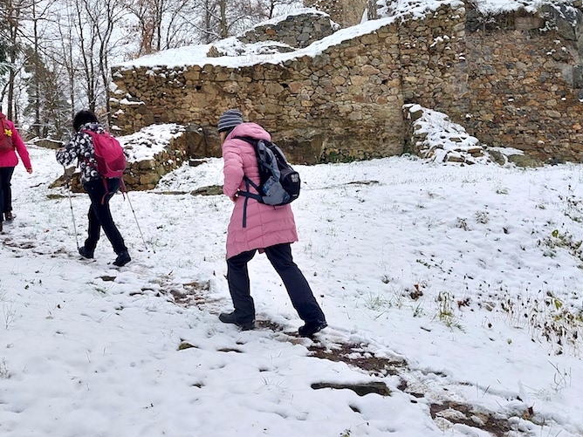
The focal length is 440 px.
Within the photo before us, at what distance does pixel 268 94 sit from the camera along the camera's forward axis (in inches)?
508

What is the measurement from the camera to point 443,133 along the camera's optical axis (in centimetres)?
1205

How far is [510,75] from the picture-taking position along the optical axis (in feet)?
42.4

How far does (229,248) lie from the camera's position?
3.70 metres

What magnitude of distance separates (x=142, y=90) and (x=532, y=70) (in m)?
11.6

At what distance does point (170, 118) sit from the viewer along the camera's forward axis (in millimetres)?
12968

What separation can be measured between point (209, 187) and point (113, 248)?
4253 millimetres

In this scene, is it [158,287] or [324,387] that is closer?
[324,387]

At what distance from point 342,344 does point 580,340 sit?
2638mm

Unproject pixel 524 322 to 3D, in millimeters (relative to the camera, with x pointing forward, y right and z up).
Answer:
(4832, 2557, -1129)

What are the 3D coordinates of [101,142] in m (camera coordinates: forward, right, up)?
(5.21, -2.21, 0.89)

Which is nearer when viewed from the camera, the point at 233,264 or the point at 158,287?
the point at 233,264

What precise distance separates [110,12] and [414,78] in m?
19.9

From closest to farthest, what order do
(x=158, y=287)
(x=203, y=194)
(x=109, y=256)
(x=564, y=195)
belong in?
1. (x=158, y=287)
2. (x=109, y=256)
3. (x=564, y=195)
4. (x=203, y=194)

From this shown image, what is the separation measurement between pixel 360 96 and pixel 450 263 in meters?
8.17

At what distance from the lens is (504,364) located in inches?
147

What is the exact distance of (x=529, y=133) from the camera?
12996 millimetres

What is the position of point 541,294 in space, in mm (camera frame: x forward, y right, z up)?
(5564, 3168, -953)

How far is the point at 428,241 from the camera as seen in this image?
6.54 metres

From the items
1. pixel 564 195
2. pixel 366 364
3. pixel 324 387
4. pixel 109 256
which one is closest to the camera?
pixel 324 387

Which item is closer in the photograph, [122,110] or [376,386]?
[376,386]

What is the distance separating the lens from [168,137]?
39.2ft

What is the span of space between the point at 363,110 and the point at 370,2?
4.70m
